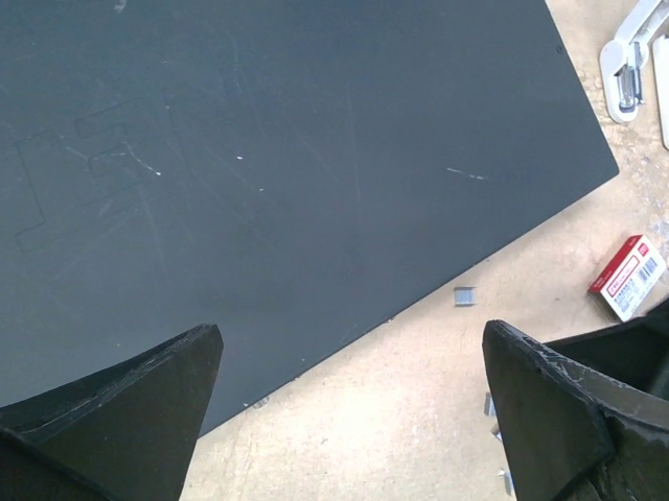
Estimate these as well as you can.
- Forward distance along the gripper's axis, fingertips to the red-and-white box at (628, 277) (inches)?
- About 5.9 inches, forward only.
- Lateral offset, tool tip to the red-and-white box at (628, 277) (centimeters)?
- Close to 21.5 centimeters to the right.
